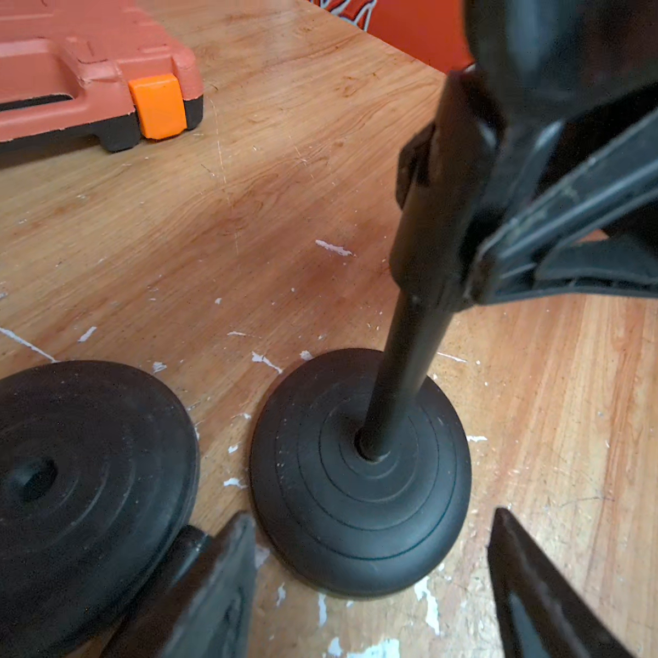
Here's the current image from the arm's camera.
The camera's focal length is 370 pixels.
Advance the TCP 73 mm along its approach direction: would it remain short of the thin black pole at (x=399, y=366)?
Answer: no
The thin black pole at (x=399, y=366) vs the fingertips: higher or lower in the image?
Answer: higher
